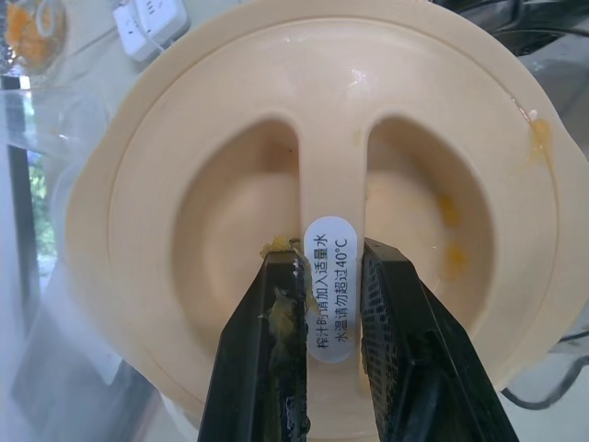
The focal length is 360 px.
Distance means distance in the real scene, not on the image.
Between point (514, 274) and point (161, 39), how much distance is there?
456 mm

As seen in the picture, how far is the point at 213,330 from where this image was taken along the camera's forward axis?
4.30 inches

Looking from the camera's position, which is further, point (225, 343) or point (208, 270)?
point (208, 270)

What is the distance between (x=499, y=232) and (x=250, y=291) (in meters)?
0.069

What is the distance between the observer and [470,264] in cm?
10.4

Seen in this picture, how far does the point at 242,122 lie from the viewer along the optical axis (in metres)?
0.091

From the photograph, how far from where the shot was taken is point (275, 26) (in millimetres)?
88

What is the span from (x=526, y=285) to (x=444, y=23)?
73mm

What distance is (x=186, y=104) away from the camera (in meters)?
0.090

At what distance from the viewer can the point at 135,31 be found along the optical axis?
1.392 feet

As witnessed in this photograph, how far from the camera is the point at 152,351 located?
0.341ft

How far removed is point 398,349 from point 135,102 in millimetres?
83

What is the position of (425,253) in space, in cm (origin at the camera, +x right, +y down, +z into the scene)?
(4.2, 1.1, 11.3)

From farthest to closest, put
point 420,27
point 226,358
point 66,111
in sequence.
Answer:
1. point 66,111
2. point 420,27
3. point 226,358

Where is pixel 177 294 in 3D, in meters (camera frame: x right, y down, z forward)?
(-0.032, 0.021, 0.103)

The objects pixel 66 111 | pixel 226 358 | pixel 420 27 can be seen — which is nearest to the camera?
pixel 226 358

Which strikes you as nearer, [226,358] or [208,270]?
[226,358]

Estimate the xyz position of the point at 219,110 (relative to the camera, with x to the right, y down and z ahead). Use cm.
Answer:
(-1.7, -2.7, 9.1)

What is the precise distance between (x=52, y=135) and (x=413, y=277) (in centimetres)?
53.3

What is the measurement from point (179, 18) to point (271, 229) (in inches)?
15.78

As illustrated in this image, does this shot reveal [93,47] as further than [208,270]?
Yes

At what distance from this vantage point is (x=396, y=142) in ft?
0.328

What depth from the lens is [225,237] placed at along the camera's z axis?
111 mm
